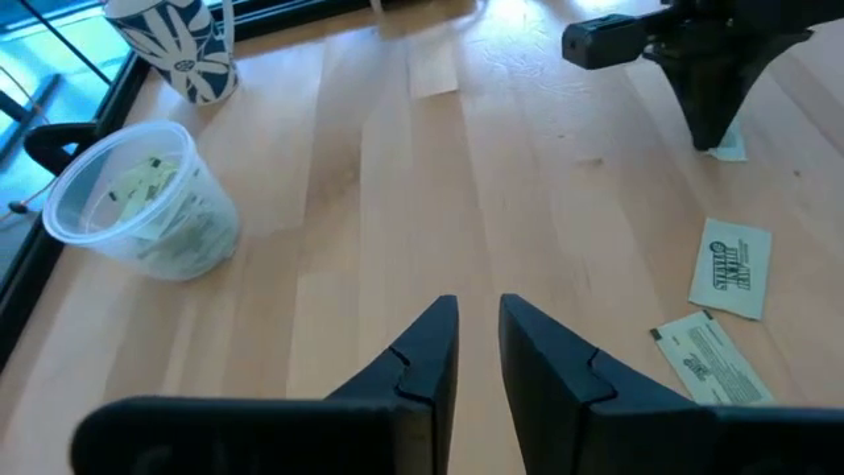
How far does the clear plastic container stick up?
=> It's 8.3 centimeters tall.
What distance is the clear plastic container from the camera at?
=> The clear plastic container sits about 29.9 centimeters away.
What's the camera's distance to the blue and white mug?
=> The blue and white mug sits about 40.1 centimeters away.
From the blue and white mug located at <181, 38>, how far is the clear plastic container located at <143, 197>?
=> Close to 19.4 centimeters.
